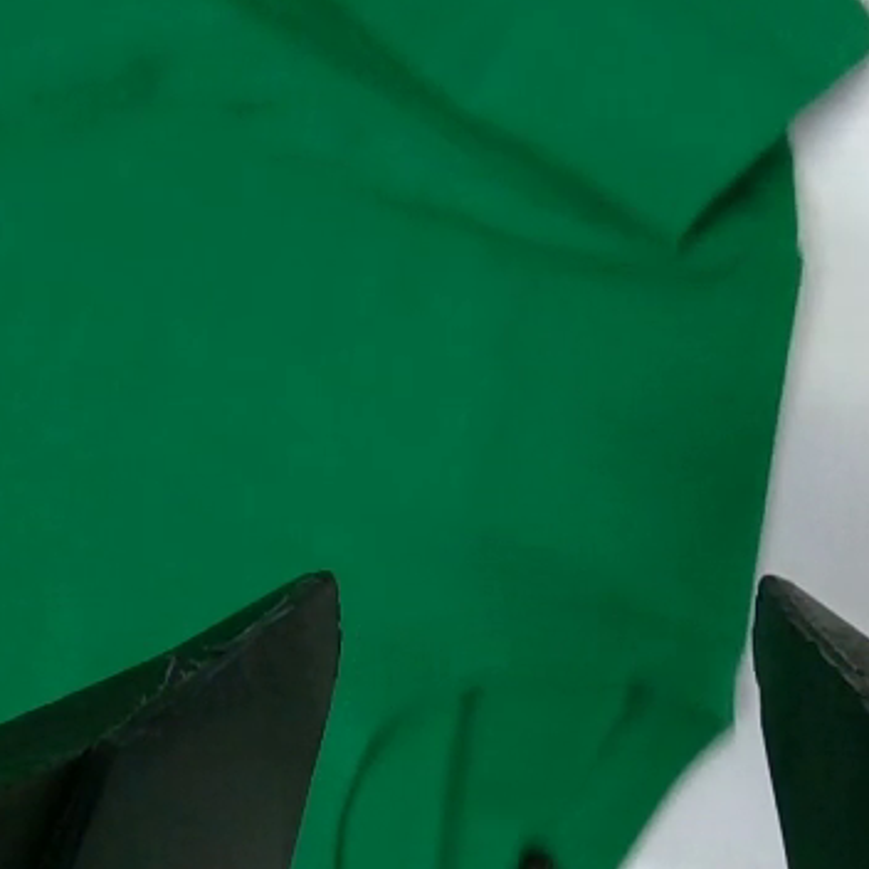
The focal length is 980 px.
What direction should the gripper shift laterally to get closer to the green sleeve at (606, 65)? Right.
Does moving the gripper forward 58 mm result in the fingertips passing the green sleeve at (606, 65)? Answer yes or no. No.
